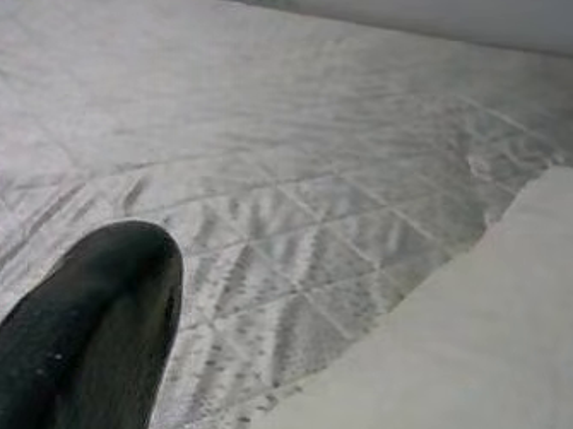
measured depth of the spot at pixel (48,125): 36.6 in.
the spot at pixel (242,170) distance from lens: 34.4 in.
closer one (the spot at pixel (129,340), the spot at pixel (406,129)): The spot at pixel (129,340).
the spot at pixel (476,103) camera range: 44.8 in.
